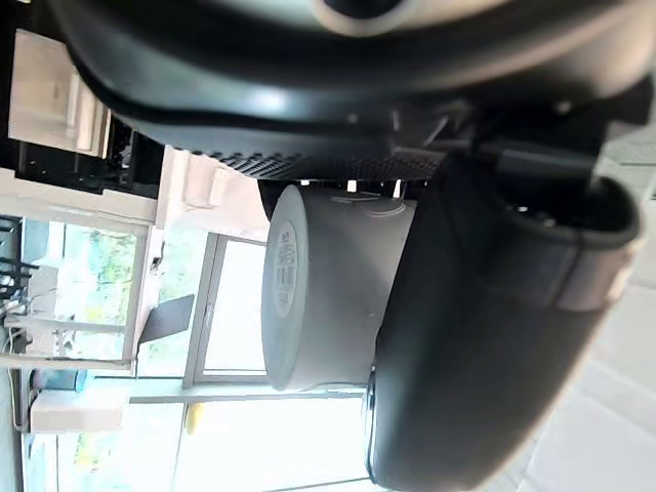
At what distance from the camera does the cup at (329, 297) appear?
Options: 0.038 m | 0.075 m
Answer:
0.075 m
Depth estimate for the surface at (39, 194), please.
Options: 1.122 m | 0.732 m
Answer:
1.122 m
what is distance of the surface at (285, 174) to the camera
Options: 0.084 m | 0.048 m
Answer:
0.084 m
